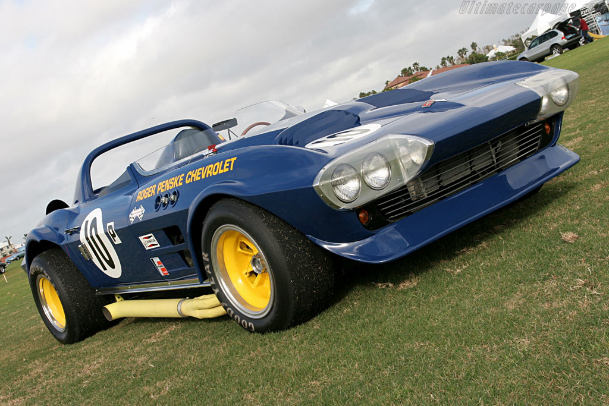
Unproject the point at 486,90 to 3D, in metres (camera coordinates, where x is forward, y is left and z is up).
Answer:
(2.90, -1.02, 0.63)

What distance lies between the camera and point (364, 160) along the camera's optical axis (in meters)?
2.22

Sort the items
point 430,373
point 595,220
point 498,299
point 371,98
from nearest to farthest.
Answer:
point 430,373
point 498,299
point 595,220
point 371,98

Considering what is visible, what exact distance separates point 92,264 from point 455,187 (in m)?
2.83

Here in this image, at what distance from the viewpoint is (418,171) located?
7.50 ft

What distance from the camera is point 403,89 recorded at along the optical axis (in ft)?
12.0

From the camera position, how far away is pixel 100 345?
3.84 meters

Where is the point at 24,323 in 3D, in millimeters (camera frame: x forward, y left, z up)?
(6512, 3526, -1510)

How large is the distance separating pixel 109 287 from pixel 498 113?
3.14 metres

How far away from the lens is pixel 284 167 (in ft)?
7.79

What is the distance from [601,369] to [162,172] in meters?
3.08

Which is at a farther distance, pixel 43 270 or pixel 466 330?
pixel 43 270

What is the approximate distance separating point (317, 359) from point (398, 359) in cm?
38

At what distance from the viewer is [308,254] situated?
2443mm

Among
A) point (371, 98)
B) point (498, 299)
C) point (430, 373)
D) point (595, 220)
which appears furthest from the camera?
point (371, 98)

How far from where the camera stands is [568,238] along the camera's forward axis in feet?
7.98

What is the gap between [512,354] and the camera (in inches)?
65.5

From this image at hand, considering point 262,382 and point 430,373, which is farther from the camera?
point 262,382

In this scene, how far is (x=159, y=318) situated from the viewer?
411 centimetres

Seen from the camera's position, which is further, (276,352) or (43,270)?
(43,270)

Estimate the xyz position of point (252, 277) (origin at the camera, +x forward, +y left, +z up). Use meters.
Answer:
(2.82, 0.28, -0.41)

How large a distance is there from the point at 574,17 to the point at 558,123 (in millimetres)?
29569

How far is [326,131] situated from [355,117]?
31 centimetres
